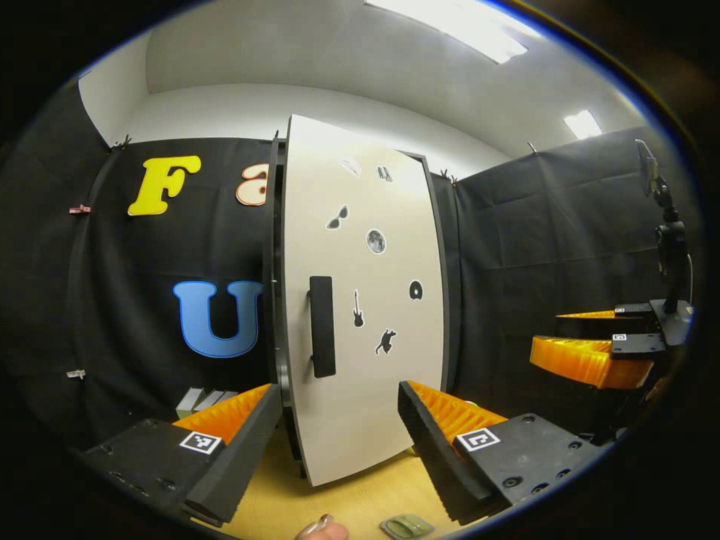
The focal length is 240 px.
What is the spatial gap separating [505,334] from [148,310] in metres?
1.477

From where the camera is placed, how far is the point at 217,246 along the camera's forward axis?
2.648 feet

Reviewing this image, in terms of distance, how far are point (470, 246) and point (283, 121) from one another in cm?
130.5

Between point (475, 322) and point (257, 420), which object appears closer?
point (257, 420)

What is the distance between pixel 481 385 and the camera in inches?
37.17

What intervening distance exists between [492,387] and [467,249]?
0.810 m

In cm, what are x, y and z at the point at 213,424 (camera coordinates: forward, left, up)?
(7.6, 6.8, -8.5)

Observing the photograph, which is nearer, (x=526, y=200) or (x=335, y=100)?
(x=526, y=200)

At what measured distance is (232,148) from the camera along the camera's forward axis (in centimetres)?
89.1

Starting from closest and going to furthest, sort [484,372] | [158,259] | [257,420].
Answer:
[257,420] < [158,259] < [484,372]

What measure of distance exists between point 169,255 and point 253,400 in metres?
0.886

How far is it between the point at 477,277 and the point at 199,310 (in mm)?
1267

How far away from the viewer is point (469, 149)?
1775mm

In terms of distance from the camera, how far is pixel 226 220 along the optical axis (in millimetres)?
838

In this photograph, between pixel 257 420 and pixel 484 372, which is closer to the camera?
pixel 257 420

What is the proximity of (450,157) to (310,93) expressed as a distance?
3.900 feet

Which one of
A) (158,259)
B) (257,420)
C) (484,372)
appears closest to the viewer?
(257,420)

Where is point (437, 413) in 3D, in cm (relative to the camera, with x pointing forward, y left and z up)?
(9.9, -4.2, -8.3)

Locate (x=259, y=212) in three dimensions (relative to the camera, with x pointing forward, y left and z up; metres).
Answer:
(0.917, 0.415, 0.277)

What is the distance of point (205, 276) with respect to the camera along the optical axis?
766mm

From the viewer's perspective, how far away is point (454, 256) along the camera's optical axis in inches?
46.81

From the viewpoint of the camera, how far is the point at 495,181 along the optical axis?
104.4 cm

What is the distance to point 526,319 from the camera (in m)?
0.829
